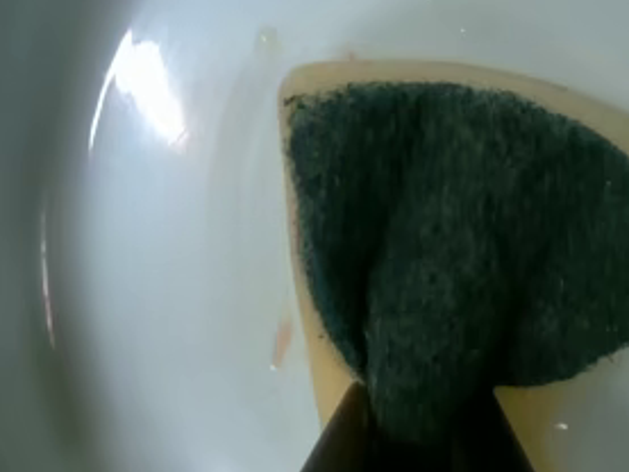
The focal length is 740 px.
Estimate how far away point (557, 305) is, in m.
0.100
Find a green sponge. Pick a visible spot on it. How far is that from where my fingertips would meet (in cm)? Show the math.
Where the fingertips would meet: pixel (416, 421), depth: about 9.5 cm
Green sponge: pixel (500, 248), depth: about 9.7 cm
Ahead = object depth - fingertip depth = 9.7 - 9.5 = 0.2 cm
Right of the fingertips: about 1.1 cm
Down from the fingertips: about -2.2 cm
Total distance = sqrt(ahead^2 + right^2 + down^2) = sqrt(0.2^2 + 1.1^2 + (-2.2)^2) = 2.5 cm
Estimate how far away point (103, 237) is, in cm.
11.6
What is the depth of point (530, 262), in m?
0.099
